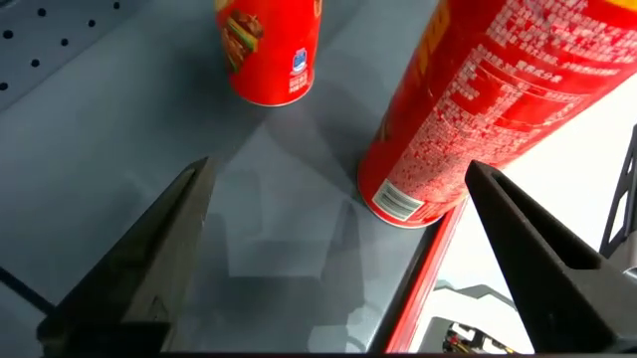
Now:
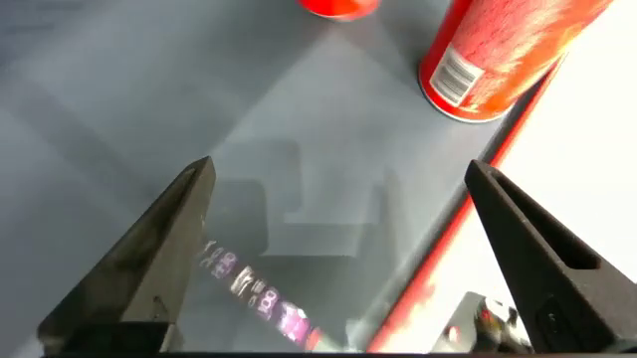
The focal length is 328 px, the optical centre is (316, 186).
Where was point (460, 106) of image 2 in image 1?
[403, 220]
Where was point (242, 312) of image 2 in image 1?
out of view
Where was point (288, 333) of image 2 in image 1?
out of view
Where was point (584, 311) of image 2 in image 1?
on the gripper
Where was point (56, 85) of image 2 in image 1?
out of view
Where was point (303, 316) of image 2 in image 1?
out of view
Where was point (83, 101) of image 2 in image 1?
out of view
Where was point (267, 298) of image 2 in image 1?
out of view
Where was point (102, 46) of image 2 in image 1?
out of view
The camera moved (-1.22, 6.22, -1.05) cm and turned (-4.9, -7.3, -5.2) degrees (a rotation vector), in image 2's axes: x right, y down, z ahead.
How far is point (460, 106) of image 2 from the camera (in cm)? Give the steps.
Same point in image 1: (403, 220)
Lens distortion: small
Corrected for the turn = (403, 220) rotated by (4.9, 7.3, 5.2) degrees = (446, 203)
Disparity in y = 203 − 106 = 97 px
Pixels from centre = 203 − 186 = 17 px
Depth = (focal length × move down − pixels from centre × move ahead) ÷ disparity = (328 × 6.22 − 17 × (-1.05)) ÷ 97 = (2040.16 − (-17.85)) ÷ 97 = 2058.01 ÷ 97 = 21.2 cm
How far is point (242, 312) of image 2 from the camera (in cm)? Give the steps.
Same point in image 1: out of view, so can't triangulate
Depth by eye ≈ 18.0 cm
